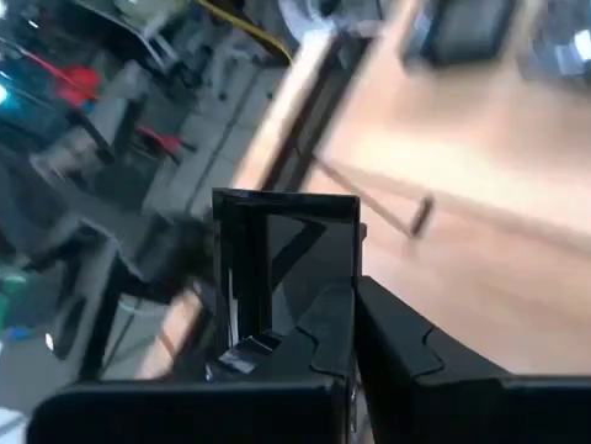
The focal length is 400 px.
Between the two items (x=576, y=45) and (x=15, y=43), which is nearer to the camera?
(x=576, y=45)

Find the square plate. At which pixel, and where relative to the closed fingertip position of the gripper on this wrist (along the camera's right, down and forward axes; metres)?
(286, 267), offset (-0.020, -0.004, 0.021)

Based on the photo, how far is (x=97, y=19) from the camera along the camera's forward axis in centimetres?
285.5

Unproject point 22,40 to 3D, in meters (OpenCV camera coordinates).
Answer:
(-1.885, -1.258, 2.845)

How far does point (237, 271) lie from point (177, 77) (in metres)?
3.693

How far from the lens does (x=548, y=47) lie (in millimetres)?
169

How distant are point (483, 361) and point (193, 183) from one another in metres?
2.986

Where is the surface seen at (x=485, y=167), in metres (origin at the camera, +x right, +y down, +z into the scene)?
(0.096, -0.028, 0.195)

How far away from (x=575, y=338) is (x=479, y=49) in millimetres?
204

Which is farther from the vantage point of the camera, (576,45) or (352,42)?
(352,42)

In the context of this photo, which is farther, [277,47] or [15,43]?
[15,43]

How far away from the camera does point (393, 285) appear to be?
1.267 feet

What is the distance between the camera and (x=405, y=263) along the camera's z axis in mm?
385

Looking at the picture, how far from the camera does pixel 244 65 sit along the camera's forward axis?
306.1 cm

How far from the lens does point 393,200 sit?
0.428 metres

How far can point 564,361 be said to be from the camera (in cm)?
26.1

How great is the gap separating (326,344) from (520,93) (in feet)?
0.620

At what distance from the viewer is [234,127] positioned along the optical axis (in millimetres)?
2793
